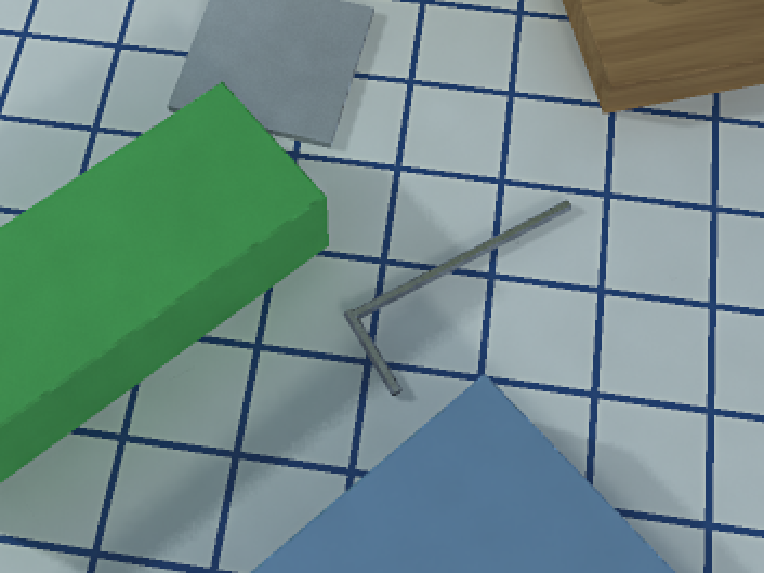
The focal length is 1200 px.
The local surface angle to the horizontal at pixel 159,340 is 90°.
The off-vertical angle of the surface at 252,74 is 90°.
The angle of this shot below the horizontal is 66°.
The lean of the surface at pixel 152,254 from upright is 90°.
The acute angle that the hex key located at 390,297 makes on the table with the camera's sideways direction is 30°.
